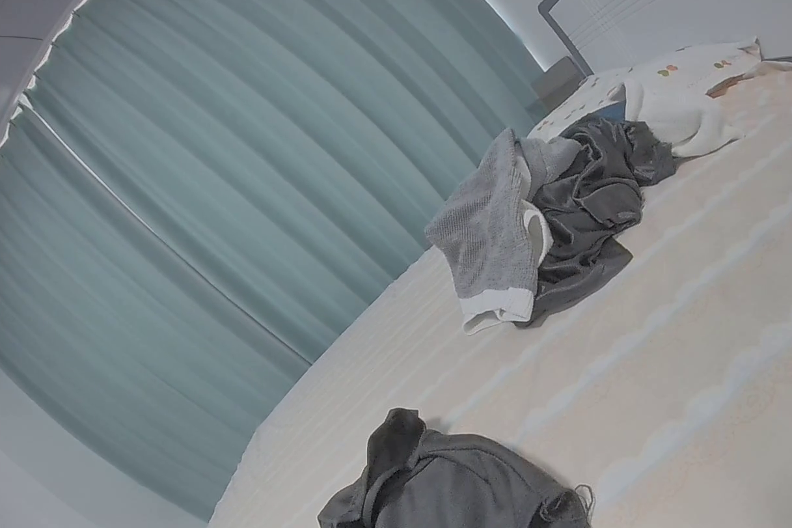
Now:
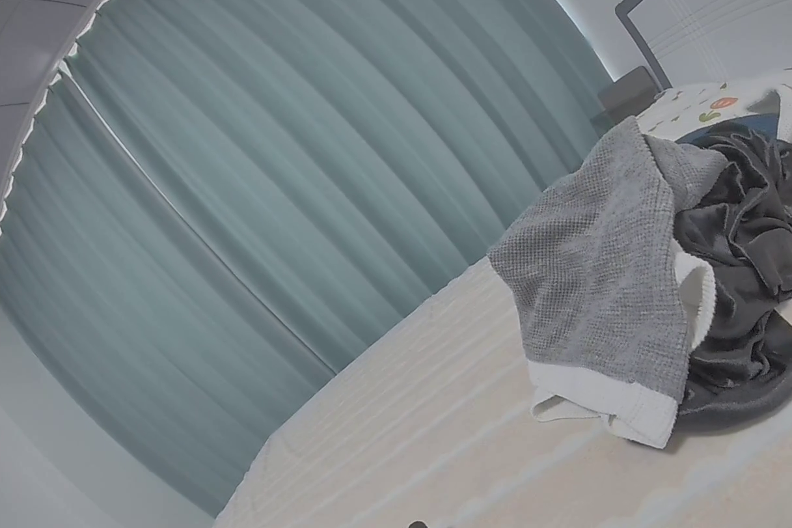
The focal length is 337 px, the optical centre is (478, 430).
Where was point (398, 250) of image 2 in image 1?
[360, 245]
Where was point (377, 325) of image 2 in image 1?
[345, 315]
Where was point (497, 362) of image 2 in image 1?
[444, 312]
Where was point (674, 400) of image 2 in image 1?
[530, 291]
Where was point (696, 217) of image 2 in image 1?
[552, 187]
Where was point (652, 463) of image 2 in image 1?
[528, 334]
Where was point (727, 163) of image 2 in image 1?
[581, 146]
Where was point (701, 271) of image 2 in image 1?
[536, 217]
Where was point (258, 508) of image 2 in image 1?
[259, 476]
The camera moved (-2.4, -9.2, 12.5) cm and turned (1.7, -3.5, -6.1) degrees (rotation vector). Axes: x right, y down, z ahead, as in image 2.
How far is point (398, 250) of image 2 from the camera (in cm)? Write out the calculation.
Match in image 1: (360, 245)
Lens distortion: too large to triangulate
Estimated depth ≈ 126.8 cm
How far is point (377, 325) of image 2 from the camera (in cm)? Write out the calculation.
Match in image 1: (345, 315)
Lens distortion: too large to triangulate
Estimated depth ≈ 144.1 cm
